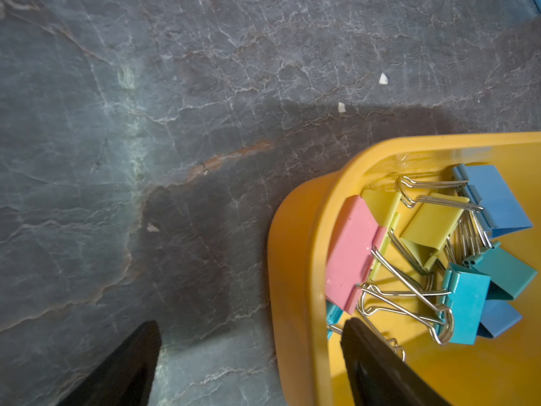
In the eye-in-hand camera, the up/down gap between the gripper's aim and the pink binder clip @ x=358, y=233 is 0.7 in up.
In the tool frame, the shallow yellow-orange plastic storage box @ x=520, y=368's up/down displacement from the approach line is 3.5 in down.
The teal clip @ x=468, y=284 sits 6.9 in from the gripper's fingertips.
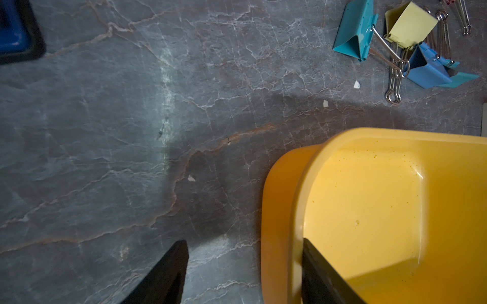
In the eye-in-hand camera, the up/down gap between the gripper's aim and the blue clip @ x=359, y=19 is 4.7 in up.
